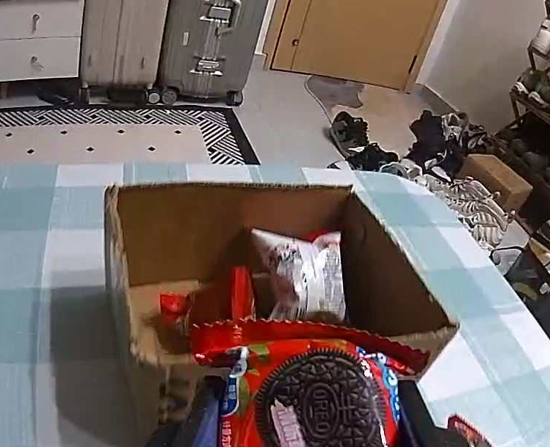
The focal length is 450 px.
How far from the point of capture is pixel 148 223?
32.9 centimetres

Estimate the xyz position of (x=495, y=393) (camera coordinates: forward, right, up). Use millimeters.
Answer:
(357, 201, -153)

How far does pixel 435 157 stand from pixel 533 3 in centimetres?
106.0

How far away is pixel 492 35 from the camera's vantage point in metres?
2.032

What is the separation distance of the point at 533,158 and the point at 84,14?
1719 mm

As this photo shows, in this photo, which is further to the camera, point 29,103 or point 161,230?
point 29,103

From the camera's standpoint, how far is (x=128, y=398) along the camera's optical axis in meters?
0.288

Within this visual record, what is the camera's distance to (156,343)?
1.061 ft

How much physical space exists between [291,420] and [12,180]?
46.2 cm

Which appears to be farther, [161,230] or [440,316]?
[161,230]

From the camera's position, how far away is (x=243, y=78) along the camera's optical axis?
1710 millimetres

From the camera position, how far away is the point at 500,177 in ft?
4.892

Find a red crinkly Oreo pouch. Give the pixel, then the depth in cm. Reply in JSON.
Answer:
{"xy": [316, 437], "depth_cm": 9.3}

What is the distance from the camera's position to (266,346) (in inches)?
4.54

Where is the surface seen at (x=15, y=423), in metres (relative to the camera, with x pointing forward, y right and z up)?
(0.246, -0.178, -0.128)

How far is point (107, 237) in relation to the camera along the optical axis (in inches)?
11.48

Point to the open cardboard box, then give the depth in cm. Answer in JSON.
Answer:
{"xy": [145, 252], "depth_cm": 34.5}

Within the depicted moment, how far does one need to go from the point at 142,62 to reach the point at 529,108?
4.865 ft

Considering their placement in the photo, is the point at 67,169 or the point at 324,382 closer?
the point at 324,382
